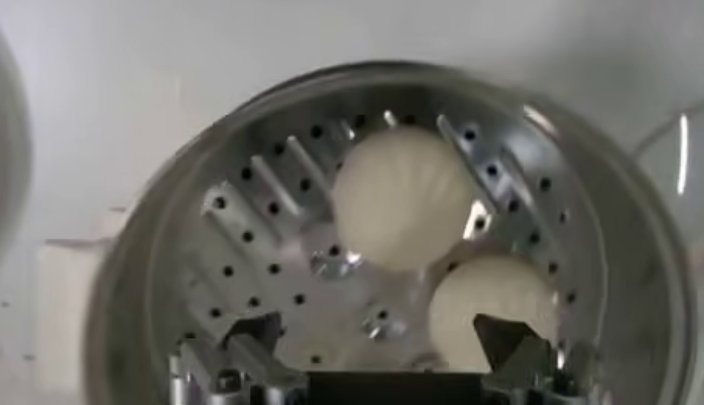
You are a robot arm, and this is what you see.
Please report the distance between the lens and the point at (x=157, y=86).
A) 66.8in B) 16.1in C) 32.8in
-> B)
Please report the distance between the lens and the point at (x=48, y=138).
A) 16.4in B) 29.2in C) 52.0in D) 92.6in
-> A)
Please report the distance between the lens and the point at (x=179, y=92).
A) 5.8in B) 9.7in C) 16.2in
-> C)
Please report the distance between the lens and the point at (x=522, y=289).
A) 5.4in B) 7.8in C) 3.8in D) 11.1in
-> D)
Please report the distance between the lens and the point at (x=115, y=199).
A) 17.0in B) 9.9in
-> A)
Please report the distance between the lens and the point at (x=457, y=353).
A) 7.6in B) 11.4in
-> B)
